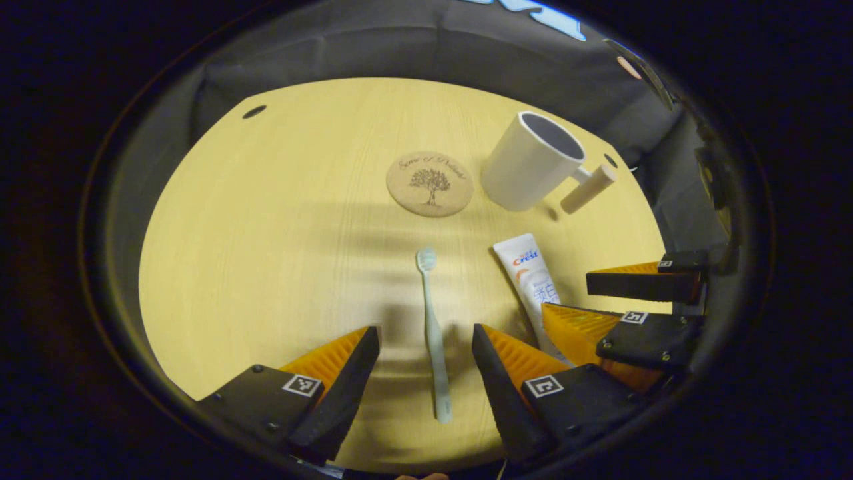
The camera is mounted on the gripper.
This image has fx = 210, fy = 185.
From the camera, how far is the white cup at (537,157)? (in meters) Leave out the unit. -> 0.146
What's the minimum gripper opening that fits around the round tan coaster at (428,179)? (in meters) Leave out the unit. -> 0.091
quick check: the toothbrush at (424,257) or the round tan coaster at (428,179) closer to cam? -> toothbrush
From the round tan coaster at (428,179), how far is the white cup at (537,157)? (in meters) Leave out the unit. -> 0.110
